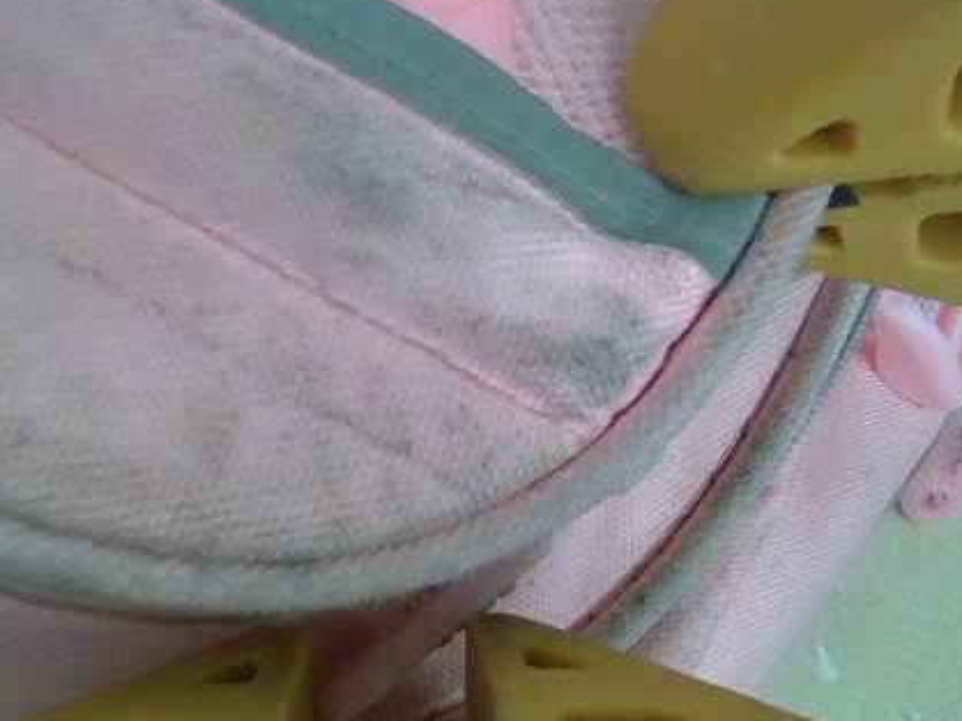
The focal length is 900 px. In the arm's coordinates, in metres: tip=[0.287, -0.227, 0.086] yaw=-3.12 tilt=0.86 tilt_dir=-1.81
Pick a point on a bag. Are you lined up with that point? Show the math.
Bag: pixel (134, 300)
Going straight down, the gripper lands at: (385, 655)
Error right in the picture ≈ -0.029 m
Error up in the picture ≈ 0.028 m
Picture right, in the arm's axes = (cos(yaw), sin(yaw)) = (cos(-3.12), sin(-3.12)) = (-1.000, -0.022)
Picture up, in the arm's axes = (-sin(yaw), cos(yaw)) = (0.022, -1.000)
Move = error right × picture right + error up × picture up = -0.029 × (-1.000, -0.022) + 0.028 × (0.022, -1.000) = (0.030, -0.027) m
New position = tip + move = (0.287, -0.227) + (0.030, -0.027) = (0.317, -0.254) m
Length of the move = √(0.030² + (-0.027)²) = 0.040 m
Lined up (within 0.02 m)? 0.040 ≥ 0.02, so no
